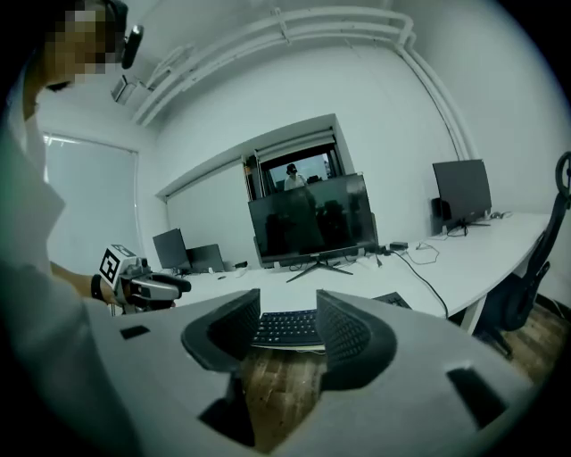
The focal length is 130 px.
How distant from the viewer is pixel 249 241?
119.8cm

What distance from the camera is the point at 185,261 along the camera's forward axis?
1025mm

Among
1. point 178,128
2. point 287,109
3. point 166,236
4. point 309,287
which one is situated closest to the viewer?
point 309,287

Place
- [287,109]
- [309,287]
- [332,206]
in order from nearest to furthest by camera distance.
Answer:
[309,287]
[332,206]
[287,109]

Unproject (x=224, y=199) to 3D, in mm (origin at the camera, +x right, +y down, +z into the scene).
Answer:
(-615, -256, 1247)

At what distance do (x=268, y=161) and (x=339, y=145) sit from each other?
2.124ft

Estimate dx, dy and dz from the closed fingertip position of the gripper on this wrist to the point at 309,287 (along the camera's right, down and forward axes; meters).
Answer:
(0.108, 0.228, 0.463)

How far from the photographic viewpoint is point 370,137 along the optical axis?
30.41 inches

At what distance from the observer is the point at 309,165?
1.22m

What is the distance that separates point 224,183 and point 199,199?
386mm

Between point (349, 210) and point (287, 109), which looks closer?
point (349, 210)

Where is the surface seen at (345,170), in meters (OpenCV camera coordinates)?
(0.497, -0.460, 1.037)

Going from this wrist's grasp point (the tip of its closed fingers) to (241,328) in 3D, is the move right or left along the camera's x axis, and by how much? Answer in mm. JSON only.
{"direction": "left", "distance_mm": 25}

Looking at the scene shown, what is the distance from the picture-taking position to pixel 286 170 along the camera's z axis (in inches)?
49.76

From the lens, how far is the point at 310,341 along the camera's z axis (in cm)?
27.0

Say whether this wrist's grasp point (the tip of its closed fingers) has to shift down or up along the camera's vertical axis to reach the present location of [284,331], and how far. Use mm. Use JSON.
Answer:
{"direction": "down", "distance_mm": 247}

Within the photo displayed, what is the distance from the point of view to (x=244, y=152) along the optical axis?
3.726 feet

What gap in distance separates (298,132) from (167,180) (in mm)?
1585

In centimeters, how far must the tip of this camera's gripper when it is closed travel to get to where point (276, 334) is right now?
33.1

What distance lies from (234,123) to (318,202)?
3.568 ft

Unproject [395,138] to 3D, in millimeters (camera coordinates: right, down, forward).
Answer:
(809, -644, 732)

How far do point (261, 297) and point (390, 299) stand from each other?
1.657 ft

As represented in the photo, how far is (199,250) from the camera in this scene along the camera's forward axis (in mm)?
1100

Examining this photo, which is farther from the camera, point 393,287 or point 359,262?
point 359,262

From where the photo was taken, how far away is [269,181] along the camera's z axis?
131.3 centimetres

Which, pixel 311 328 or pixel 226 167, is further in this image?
pixel 226 167

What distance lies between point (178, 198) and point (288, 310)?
1.82m
